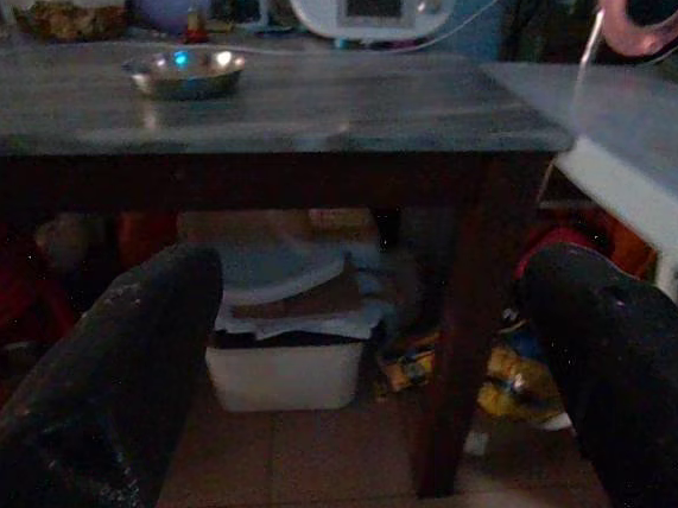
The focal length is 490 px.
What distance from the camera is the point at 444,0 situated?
735 millimetres

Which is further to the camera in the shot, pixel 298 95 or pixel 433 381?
pixel 433 381

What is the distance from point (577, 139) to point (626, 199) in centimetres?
8.4

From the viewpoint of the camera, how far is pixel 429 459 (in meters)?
0.798

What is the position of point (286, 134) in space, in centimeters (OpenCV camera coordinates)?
(-4.7, -10.9, 43.8)

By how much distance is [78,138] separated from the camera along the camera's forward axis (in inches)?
17.05

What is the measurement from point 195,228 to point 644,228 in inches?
32.83

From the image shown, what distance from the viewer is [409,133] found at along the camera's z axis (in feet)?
1.446

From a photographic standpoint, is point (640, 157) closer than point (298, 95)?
Yes

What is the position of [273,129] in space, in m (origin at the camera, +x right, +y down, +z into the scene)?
(-0.061, -0.116, 0.450)

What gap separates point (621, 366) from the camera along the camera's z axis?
6.6 cm

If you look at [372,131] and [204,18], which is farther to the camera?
[204,18]

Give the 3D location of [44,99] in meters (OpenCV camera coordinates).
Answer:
(-0.323, -0.170, 0.527)

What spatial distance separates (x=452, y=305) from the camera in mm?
604

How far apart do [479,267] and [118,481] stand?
1.704 ft

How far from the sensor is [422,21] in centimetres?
73.3

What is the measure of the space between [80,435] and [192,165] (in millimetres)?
398

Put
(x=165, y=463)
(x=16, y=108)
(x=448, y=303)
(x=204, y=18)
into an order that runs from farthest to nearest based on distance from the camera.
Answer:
(x=204, y=18) > (x=448, y=303) > (x=16, y=108) > (x=165, y=463)

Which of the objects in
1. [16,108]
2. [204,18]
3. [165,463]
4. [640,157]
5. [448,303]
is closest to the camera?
[165,463]

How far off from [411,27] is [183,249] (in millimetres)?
744

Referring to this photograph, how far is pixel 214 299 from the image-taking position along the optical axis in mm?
98

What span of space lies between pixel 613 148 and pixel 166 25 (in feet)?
2.321

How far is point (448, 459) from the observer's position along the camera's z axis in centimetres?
80.1
